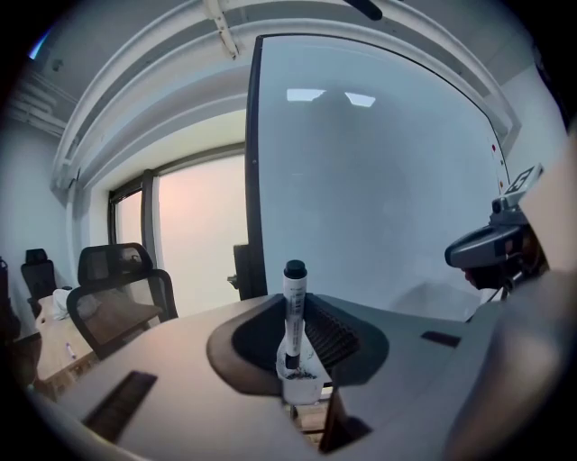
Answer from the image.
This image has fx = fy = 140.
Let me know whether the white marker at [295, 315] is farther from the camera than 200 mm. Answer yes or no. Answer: no
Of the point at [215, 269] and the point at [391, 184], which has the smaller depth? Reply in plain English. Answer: The point at [391, 184] is the nearer one.
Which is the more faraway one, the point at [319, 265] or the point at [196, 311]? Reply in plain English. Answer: The point at [196, 311], it's more distant.
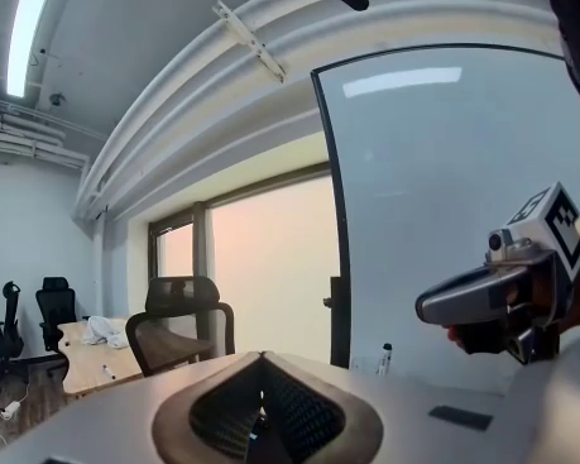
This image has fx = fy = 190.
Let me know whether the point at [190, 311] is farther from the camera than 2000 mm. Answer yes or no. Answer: no
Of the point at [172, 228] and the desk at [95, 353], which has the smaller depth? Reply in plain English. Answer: The desk at [95, 353] is the nearer one.
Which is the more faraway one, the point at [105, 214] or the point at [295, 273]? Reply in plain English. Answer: The point at [105, 214], it's more distant.
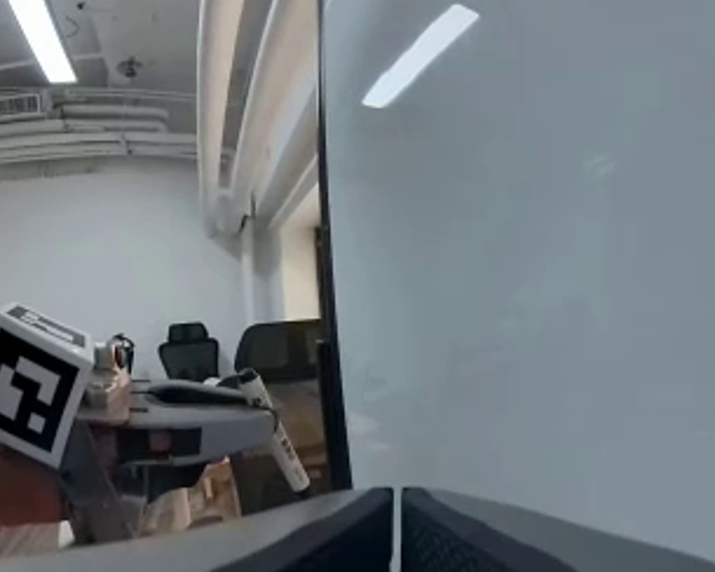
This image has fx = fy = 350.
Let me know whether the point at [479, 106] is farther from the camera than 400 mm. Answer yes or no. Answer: no
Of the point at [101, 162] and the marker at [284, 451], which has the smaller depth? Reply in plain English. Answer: The marker at [284, 451] is the nearer one.
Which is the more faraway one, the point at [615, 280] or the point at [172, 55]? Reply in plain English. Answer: The point at [172, 55], it's more distant.
